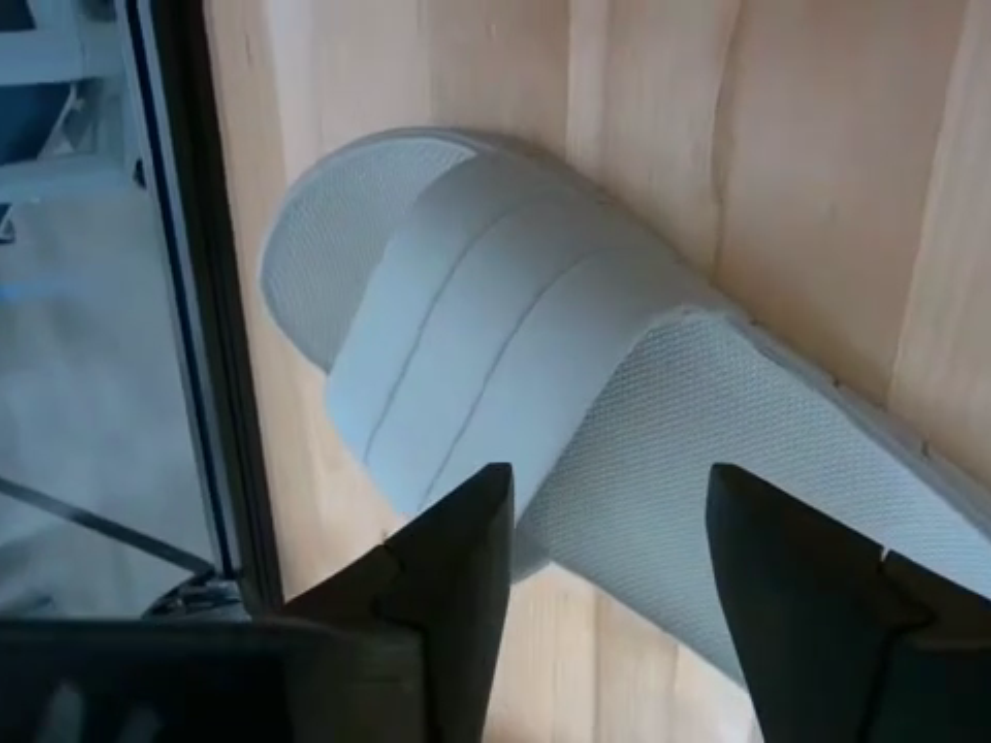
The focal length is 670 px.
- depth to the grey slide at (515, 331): 15.5 cm
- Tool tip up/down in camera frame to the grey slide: up
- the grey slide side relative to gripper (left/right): left
